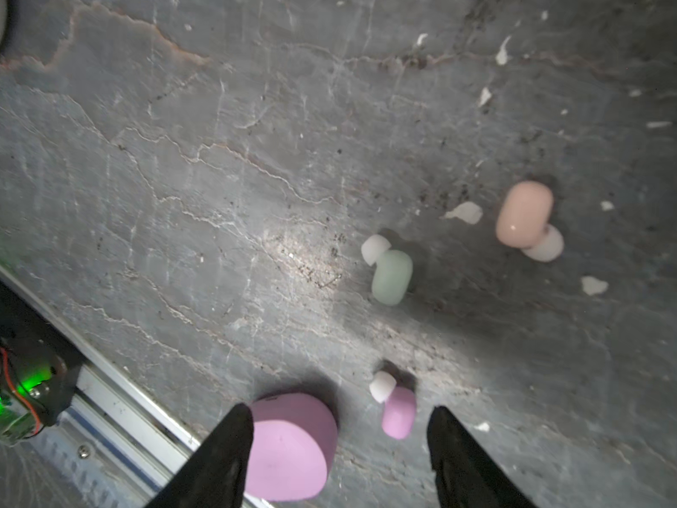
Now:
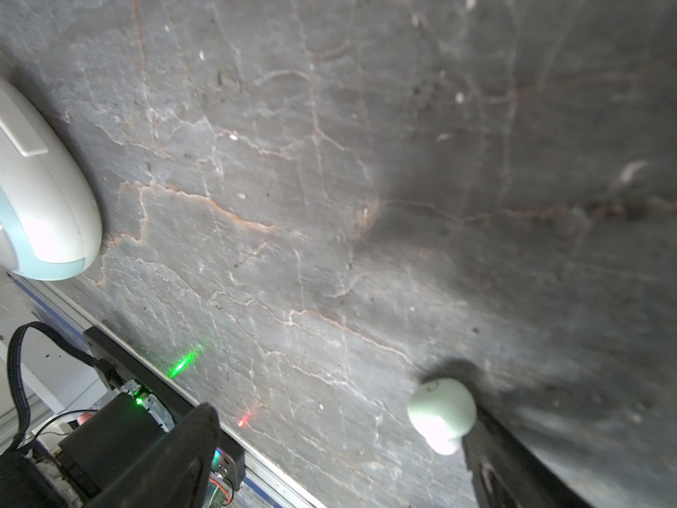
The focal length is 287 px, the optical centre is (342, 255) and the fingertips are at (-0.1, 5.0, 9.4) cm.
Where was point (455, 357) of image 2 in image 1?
[324, 178]
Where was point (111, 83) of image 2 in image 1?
out of view
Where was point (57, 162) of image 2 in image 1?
out of view
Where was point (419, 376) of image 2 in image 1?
[295, 201]
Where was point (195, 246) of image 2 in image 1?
[119, 75]
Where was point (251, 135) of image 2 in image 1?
out of view
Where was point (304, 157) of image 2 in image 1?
[250, 1]
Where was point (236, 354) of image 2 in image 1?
[123, 208]
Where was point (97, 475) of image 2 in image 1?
out of view
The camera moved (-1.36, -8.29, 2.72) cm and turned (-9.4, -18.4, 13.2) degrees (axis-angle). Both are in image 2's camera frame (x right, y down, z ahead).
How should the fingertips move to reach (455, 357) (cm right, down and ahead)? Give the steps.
Same point in image 1: (324, 178)
Lens distortion: small
With the camera's turn undone = (324, 178) rotated by (9.4, 18.4, -13.2) degrees = (394, 118)
Disparity in y = 118 - 357 = -239 px
Pixels from centre = 118 - 255 = -137 px
Depth = (focal length · move down - pixels from centre · move ahead) / disparity = (287 · (-8.29) - (-137) · 2.72) / (-239) = (-2379.23 - (-372.64)) / (-239) = -2006.59 / (-239) = 8.4 cm
Right of the camera ≈ 3.3 cm
Down from the camera ≈ 2.8 cm
From the fingertips = (right, down, depth) - fingertips = (3.3, 2.8, 8.4) - (-0.1, 5.0, 9.4) = (3.4, -2.2, -1.0) cm
If I closed now, would that point be between the fingertips? no
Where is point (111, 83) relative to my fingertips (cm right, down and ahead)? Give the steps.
Same point in image 1: out of view, so can't triangulate
Estimated depth ≈ 11.1 cm
Right of the camera ≈ -8.9 cm
Down from the camera ≈ -6.2 cm
From the fingertips = (right, down, depth) - fingertips = (-8.9, -6.2, 11.1) - (-0.1, 5.0, 9.4) = (-8.8, -11.2, 1.7) cm
If I closed now, would that point be between the fingertips? no
